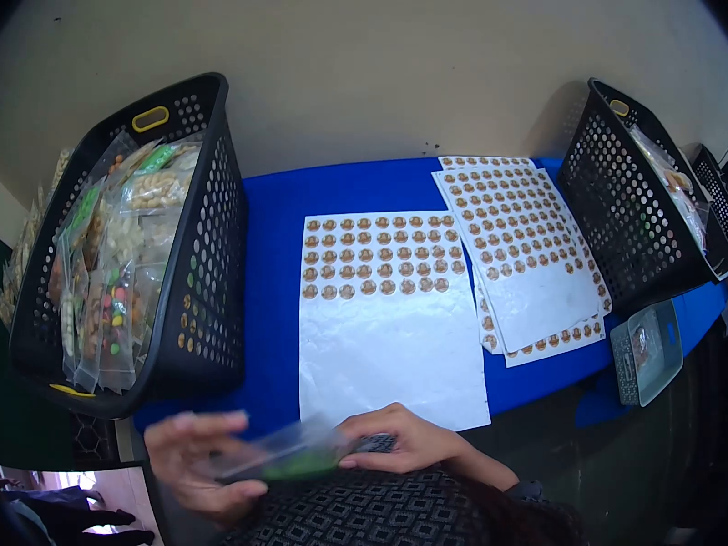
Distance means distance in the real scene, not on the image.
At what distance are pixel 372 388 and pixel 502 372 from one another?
0.256 m

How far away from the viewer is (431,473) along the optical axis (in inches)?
9.11

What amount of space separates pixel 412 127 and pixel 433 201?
8.38 inches

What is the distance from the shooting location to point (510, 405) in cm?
44.6

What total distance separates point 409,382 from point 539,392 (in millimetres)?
281

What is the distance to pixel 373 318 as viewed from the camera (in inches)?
20.89

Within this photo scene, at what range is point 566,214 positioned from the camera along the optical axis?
2.043 ft

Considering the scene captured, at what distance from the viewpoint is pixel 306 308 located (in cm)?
53.9

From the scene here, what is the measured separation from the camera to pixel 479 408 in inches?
17.56

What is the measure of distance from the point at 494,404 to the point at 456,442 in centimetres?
28.3

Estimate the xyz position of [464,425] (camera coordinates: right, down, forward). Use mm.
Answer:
(185, 280, 434)

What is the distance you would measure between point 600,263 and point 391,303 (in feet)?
1.763

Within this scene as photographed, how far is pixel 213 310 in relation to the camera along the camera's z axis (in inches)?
12.77

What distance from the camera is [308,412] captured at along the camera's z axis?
1.460ft

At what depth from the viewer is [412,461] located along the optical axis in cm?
20.0

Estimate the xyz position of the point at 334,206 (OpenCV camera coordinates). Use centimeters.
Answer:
(-6.9, -15.5, 64.0)

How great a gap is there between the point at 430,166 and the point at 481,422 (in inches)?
24.23

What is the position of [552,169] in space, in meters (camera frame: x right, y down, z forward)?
(0.594, -0.318, 0.686)
